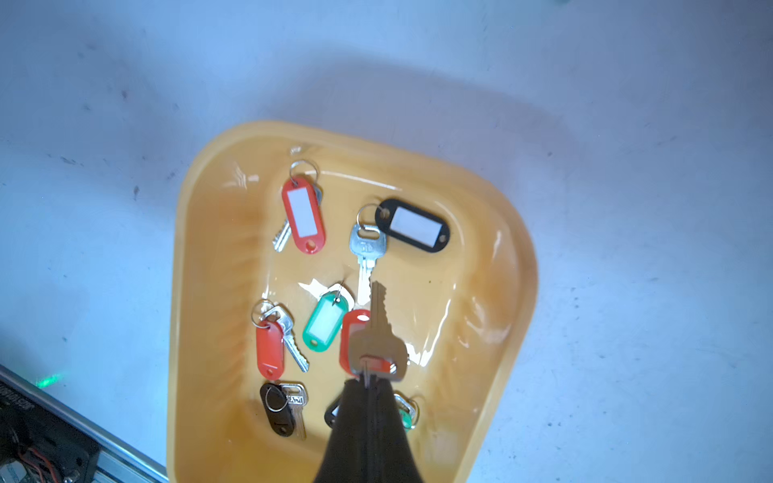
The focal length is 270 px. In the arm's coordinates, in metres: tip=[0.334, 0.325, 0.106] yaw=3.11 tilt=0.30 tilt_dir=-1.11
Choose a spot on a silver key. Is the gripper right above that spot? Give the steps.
Silver key: at (379, 335)
Going straight down, the gripper lands at: (395, 291)
Offset right in the picture ≈ 0.000 m
Offset up in the picture ≈ 0.015 m, ignoring height (the point only appears below the landing spot because of the viewpoint)
Picture right, in the arm's axes = (cos(yaw), sin(yaw)) = (cos(3.11), sin(3.11)) = (-1.000, 0.032)
Picture up, in the arm's axes = (-sin(yaw), cos(yaw)) = (-0.032, -1.000)
Move = offset right * picture right + offset up * picture up = 0.000 * (-1.000, 0.032) + 0.015 * (-0.032, -1.000) = (0.000, -0.015) m
Goal = tip + move = (0.334, 0.325) + (0.000, -0.015) = (0.334, 0.310) m
Length of the move = sqrt(0.000^2 + (-0.015)^2) = 0.015 m
Lined up (within 0.02 m)? 0.015 < 0.02, so yes
